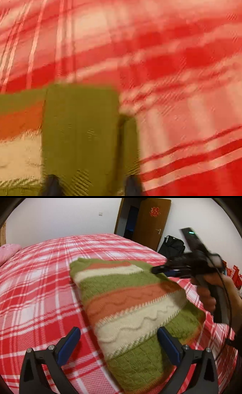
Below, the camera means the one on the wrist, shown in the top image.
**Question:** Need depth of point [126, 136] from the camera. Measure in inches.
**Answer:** 6.6 inches

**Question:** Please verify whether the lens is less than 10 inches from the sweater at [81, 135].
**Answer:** Yep

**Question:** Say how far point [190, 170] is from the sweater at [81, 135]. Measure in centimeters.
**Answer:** 8.4 centimeters

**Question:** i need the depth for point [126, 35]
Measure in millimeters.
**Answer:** 251 millimeters

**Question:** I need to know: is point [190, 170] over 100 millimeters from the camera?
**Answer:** Yep

